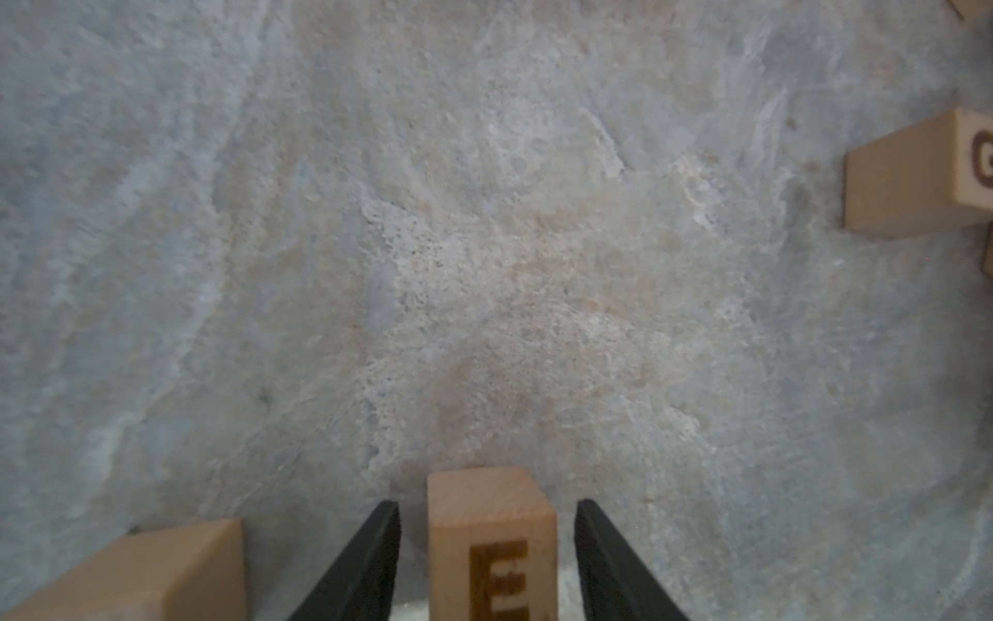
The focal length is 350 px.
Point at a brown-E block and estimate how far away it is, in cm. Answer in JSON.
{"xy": [491, 514], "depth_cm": 8.0}
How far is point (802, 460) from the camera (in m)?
0.130
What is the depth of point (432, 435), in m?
0.106
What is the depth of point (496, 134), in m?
0.113
